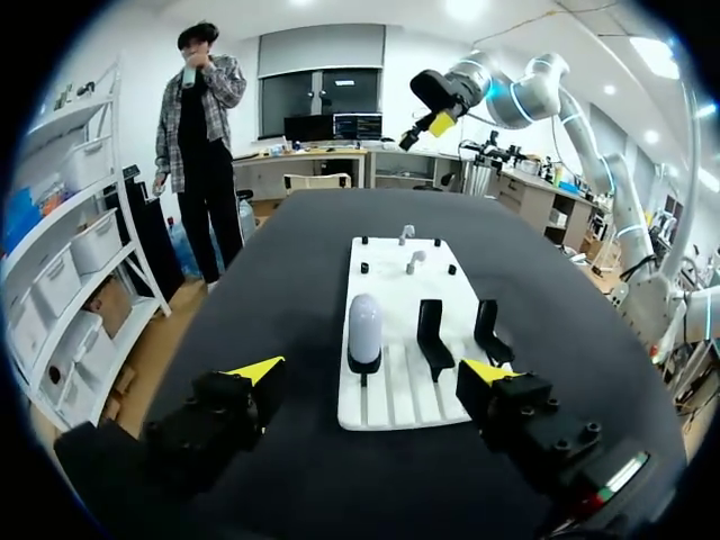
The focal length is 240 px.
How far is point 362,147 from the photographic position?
2296 mm

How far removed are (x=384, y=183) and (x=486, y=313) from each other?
8.950 ft

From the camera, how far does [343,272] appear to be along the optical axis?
0.321 m

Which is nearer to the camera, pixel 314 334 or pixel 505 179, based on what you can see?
pixel 314 334

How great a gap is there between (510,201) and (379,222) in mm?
1780

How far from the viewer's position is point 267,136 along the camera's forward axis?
2431 millimetres

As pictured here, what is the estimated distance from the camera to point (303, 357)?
20.6 centimetres

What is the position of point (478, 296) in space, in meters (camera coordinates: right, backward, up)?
(0.140, -0.285, -0.028)

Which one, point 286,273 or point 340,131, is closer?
point 286,273

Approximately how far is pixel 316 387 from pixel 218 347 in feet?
0.385

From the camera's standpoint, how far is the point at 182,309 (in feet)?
4.035

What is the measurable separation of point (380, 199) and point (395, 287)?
0.383 m

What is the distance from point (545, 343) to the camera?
21.4 centimetres

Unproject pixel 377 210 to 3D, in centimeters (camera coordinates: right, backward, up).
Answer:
(1.5, -52.9, 14.6)

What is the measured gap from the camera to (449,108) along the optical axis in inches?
11.11

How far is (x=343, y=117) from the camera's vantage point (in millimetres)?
2220

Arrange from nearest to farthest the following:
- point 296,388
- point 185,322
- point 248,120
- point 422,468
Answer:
point 422,468
point 296,388
point 185,322
point 248,120

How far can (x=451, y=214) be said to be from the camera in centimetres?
53.8

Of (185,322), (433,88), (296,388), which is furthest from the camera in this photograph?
(185,322)

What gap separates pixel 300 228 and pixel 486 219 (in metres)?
0.435

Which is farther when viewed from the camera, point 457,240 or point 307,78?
point 307,78

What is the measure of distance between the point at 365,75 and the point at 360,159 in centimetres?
132.4

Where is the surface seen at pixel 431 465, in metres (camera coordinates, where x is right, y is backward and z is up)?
(0.043, -0.124, -0.135)
